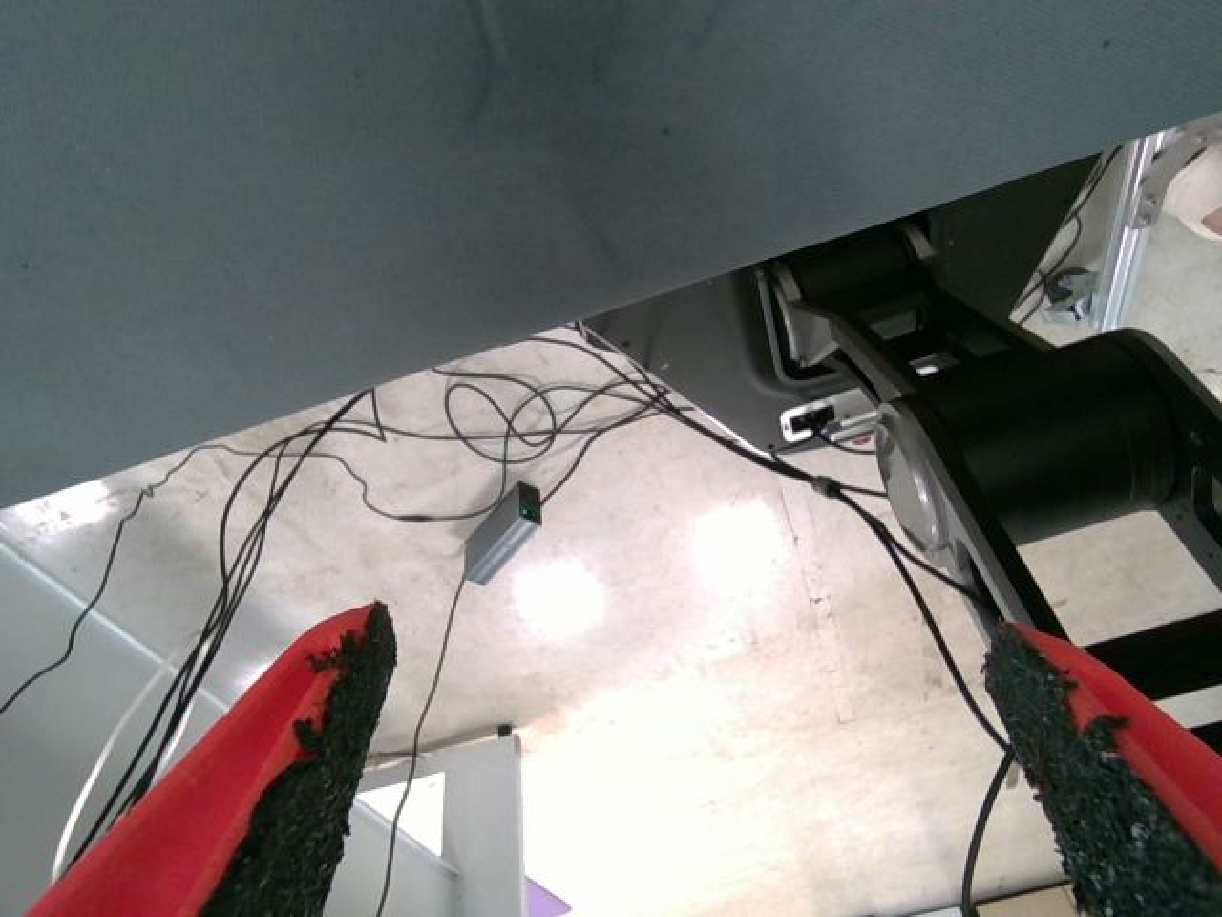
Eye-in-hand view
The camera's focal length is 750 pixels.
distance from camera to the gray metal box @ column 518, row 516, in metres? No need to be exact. 1.38
